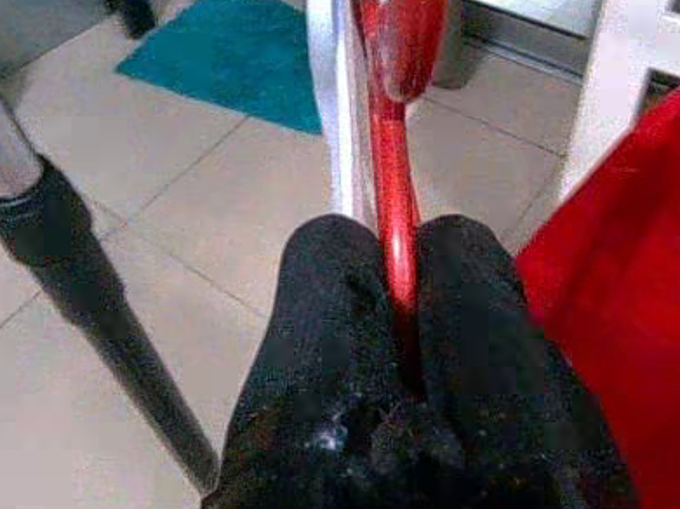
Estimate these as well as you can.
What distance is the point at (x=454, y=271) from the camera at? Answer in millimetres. 78 mm
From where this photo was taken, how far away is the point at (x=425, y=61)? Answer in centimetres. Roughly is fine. 7 cm
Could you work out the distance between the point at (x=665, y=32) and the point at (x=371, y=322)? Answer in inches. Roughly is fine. 28 in
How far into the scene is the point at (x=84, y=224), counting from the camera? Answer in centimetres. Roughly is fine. 26 cm
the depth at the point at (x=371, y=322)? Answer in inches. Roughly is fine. 3 in
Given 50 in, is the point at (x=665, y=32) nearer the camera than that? Yes
